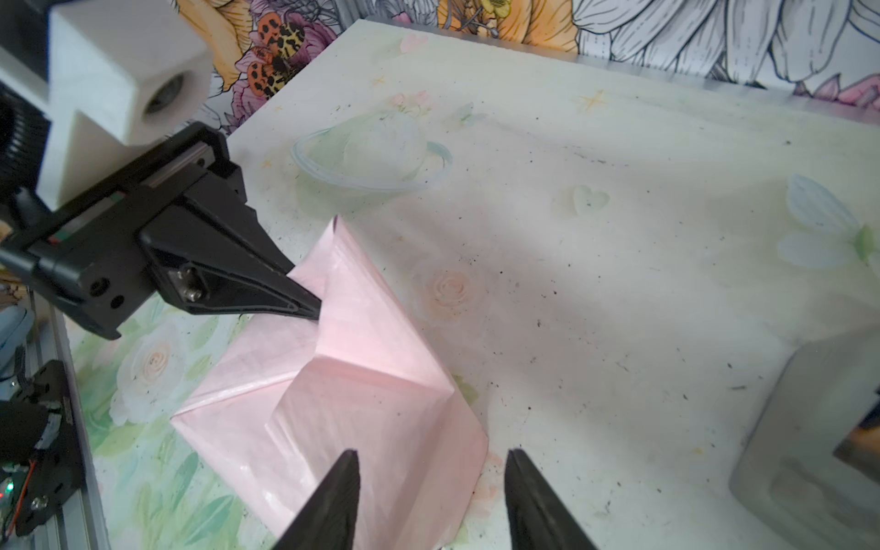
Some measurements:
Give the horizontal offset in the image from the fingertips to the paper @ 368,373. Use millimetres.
left: 26 mm

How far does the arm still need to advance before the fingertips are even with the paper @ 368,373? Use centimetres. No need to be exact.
around 4 cm

